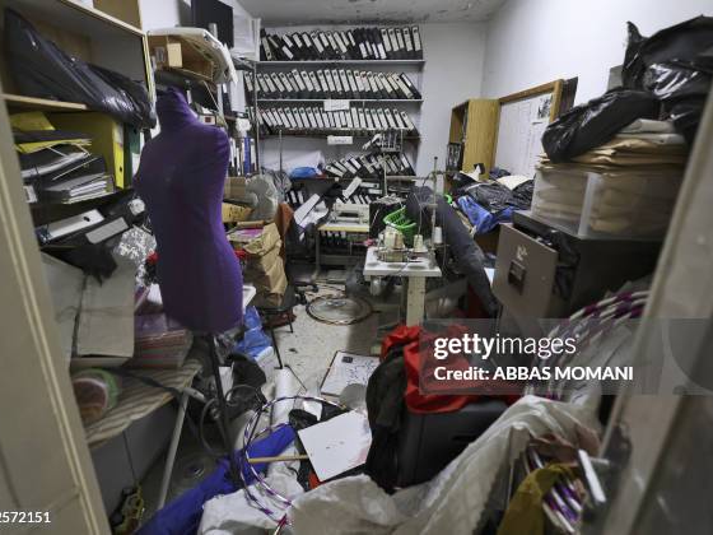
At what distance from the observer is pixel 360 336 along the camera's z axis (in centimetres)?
275

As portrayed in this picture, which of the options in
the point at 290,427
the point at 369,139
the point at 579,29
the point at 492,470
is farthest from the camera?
the point at 369,139

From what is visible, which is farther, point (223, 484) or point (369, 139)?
point (369, 139)

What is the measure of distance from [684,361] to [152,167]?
4.35 ft

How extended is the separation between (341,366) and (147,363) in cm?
131

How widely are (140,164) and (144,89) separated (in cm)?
75

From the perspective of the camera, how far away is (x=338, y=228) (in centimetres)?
355

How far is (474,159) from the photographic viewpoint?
3669 mm

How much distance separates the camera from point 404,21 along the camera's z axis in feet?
13.4

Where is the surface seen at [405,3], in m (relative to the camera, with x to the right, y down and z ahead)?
(0.50, -2.71, 3.64)

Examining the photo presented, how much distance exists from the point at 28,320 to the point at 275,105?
4422 millimetres

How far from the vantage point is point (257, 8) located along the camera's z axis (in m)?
3.79

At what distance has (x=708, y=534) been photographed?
35 cm

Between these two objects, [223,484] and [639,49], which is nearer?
[639,49]

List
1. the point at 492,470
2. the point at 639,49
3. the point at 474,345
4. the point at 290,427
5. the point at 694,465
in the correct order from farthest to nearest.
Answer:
the point at 290,427
the point at 474,345
the point at 639,49
the point at 492,470
the point at 694,465

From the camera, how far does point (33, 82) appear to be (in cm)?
124

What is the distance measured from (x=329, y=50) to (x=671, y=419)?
4594mm

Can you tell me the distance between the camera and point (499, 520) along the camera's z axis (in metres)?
0.83

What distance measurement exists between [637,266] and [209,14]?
3258 mm

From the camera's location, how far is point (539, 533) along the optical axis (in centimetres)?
62

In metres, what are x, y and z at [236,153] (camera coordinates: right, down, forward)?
(-1.10, -1.04, 3.19)

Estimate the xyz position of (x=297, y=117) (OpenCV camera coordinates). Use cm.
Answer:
(-71, -179, 422)

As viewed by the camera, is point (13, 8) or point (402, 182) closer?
point (13, 8)
